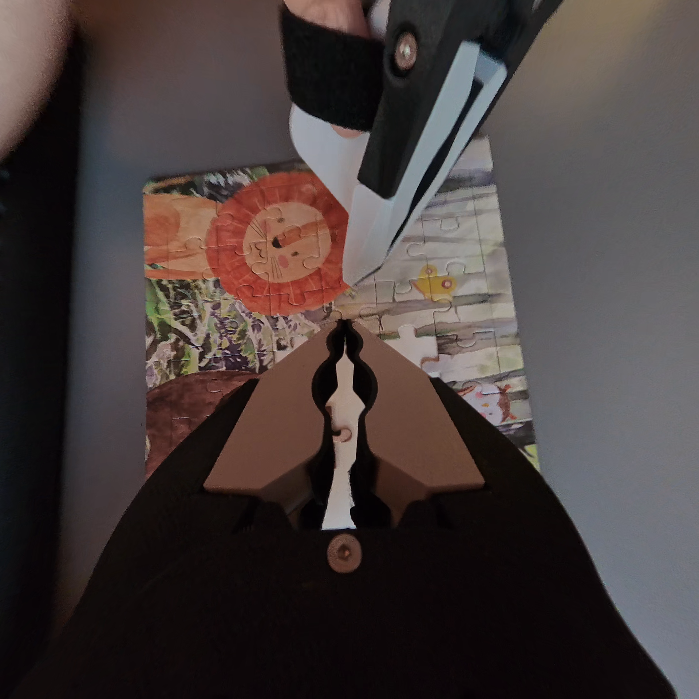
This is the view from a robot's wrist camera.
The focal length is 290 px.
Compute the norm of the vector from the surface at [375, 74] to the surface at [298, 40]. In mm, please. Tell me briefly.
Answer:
Close to 24 mm.
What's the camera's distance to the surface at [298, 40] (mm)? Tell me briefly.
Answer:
Around 85 mm.
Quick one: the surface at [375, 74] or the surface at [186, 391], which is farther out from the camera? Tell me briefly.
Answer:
I think the surface at [186, 391].
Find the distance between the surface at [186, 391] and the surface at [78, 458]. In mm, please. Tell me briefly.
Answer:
Roughly 75 mm.
